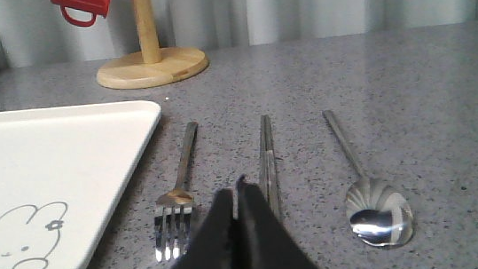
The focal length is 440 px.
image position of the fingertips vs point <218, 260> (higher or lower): higher
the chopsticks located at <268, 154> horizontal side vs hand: right
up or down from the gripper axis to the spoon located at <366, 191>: down
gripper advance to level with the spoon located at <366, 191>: 15.1 cm
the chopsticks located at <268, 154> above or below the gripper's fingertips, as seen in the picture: above
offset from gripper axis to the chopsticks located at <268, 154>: right by 2.5 cm, down by 9.1 cm
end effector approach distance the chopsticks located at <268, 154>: 21.0 cm
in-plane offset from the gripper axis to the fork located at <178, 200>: left by 3.7 cm, down by 8.5 cm
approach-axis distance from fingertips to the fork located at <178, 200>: 13.7 cm
